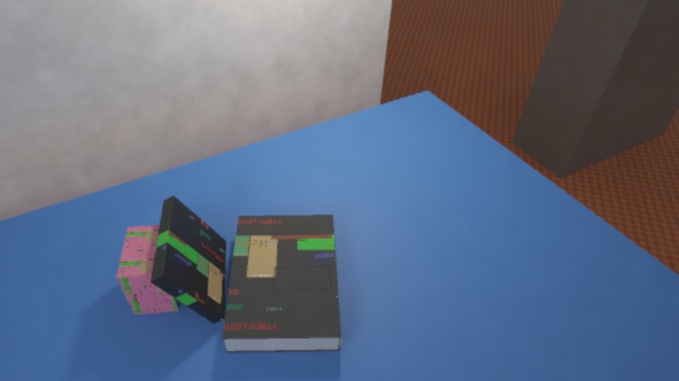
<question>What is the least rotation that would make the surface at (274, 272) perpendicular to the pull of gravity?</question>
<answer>0 degrees.</answer>
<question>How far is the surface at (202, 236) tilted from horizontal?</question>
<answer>60 degrees.</answer>
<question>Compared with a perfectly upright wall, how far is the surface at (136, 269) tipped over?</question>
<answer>90 degrees.</answer>
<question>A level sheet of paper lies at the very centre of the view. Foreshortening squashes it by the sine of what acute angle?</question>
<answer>42 degrees.</answer>
